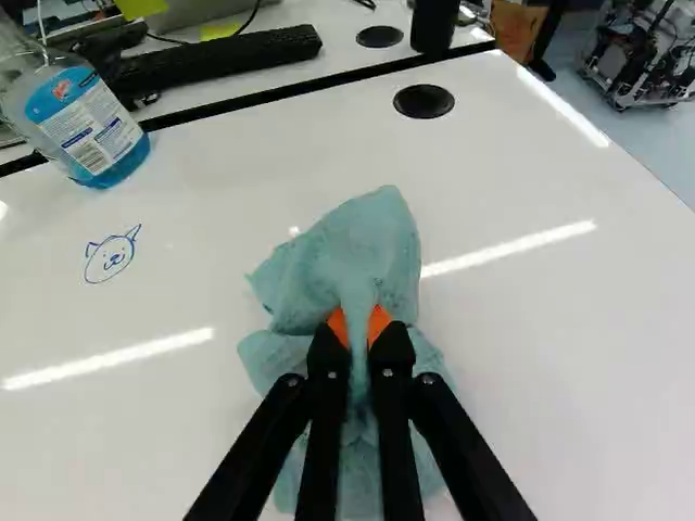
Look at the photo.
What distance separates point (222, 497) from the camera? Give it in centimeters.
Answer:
8.0 cm
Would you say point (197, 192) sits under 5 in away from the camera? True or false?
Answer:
false
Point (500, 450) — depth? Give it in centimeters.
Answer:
18.1 cm
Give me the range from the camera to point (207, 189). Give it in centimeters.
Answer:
32.6 cm
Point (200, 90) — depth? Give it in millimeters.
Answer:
433 mm
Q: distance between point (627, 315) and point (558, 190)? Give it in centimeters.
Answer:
14.7 cm
